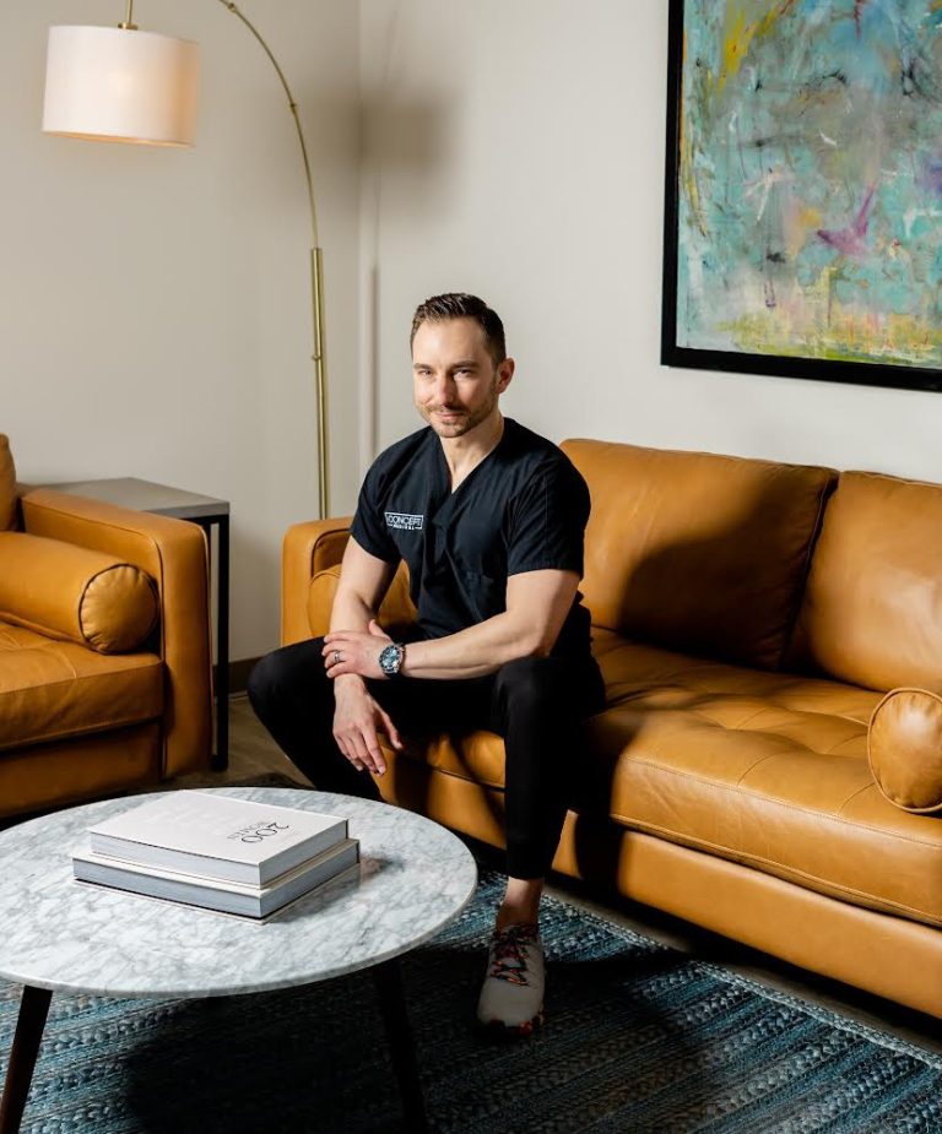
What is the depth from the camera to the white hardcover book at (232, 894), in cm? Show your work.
Opposite edges: (75, 878), (359, 864)
True span parallel to the image plane ≈ 34.8 cm
Span in pixels = sqrt((359 - 75)^2 + (878 - 864)^2) = 284 px
Focal length ≈ 1440 px
Depth = focal length * true span / span in pixels = 1440 * 34.8 / 284 = 176.5 cm
